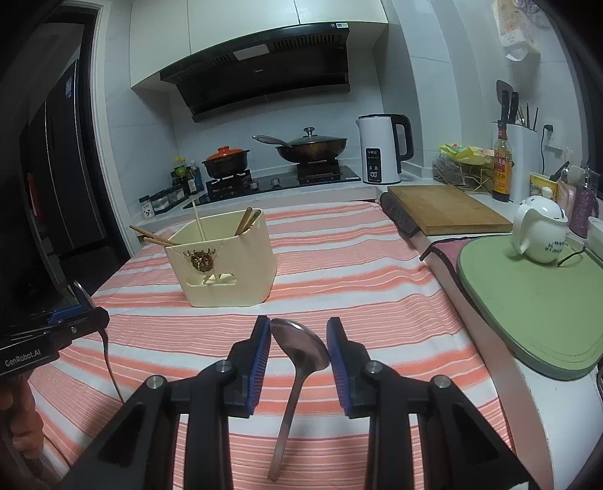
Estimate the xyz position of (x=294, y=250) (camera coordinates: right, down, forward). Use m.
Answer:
(-0.007, -0.024, 0.514)

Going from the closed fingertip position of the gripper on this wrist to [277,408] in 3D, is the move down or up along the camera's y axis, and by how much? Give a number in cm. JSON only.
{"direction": "down", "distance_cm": 12.0}

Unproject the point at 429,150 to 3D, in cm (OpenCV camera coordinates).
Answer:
(50.5, -42.2, 71.0)

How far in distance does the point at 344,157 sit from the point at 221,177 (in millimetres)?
684

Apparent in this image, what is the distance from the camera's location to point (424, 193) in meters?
0.512

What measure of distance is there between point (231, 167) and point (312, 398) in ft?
3.310

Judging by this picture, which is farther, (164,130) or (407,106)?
(164,130)

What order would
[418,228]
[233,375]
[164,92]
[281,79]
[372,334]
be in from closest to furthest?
1. [233,375]
2. [372,334]
3. [418,228]
4. [281,79]
5. [164,92]

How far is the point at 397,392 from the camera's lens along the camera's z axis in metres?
0.062

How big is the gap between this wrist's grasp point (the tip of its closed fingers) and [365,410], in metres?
0.071

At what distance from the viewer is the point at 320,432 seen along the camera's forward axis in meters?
0.178

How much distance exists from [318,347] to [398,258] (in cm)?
35.5

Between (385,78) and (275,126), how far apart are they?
0.667 meters

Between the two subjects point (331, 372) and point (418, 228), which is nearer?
point (331, 372)

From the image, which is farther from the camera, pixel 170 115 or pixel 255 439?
pixel 170 115

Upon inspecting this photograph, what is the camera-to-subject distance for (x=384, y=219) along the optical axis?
0.571 meters

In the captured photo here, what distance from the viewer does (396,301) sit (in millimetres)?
316

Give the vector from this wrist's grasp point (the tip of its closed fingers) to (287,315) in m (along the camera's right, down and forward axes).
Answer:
(-0.016, 0.045, 0.210)

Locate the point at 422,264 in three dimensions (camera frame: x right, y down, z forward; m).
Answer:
(0.222, 0.007, 0.369)

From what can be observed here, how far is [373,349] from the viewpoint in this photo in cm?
25.5

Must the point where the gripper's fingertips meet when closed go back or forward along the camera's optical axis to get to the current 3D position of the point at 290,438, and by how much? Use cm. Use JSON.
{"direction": "forward", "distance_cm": 4.8}

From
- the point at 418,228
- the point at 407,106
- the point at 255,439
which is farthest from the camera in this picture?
the point at 407,106

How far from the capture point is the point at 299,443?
6.71 inches

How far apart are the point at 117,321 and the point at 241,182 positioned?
2.730 ft

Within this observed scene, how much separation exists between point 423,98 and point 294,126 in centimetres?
73.5

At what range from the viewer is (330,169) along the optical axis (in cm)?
93.8

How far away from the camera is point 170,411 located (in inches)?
2.18
